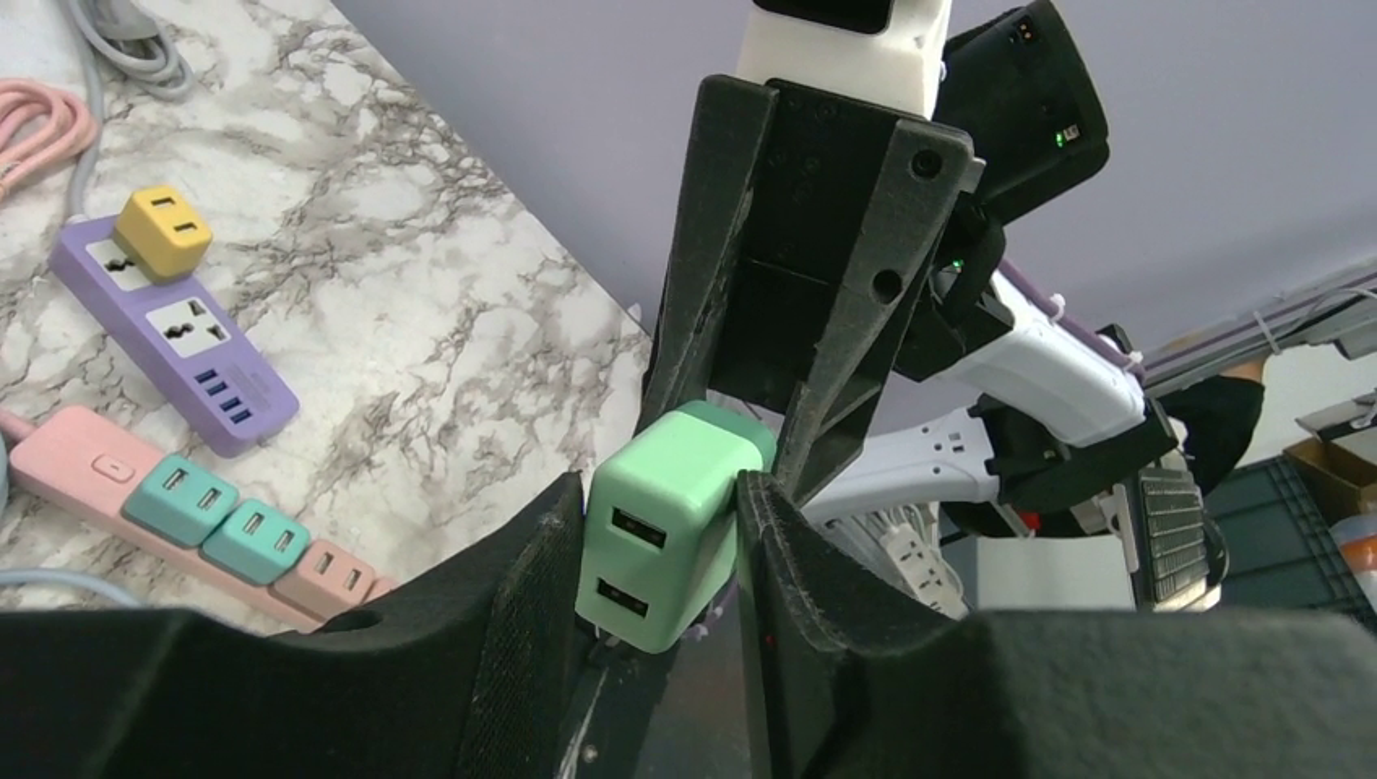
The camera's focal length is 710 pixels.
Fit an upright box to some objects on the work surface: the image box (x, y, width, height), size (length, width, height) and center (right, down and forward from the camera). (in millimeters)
1. purple power strip: [50, 217, 250, 241], [159, 50, 31], [-320, -29, 439] mm

